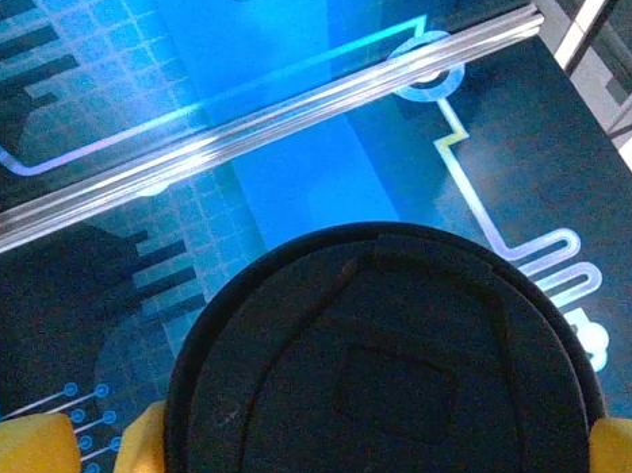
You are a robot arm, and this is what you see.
how much left or right till im lined up with the black lid
Answer: right: 0.009 metres
In the gripper's frame, where vertically is the black lid compared with the gripper's line of pointing?
Answer: up: 0.006 metres
